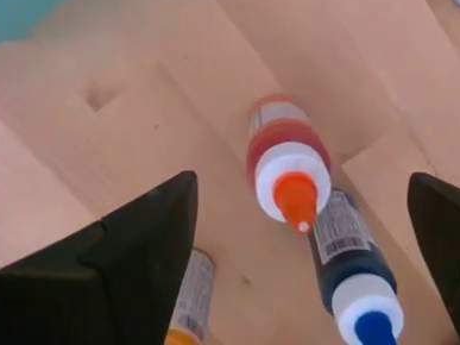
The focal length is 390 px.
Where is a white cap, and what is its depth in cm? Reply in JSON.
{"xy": [364, 295], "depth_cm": 15.6}
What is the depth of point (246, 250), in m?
0.25
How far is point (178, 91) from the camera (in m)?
0.22
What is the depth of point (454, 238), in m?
0.09
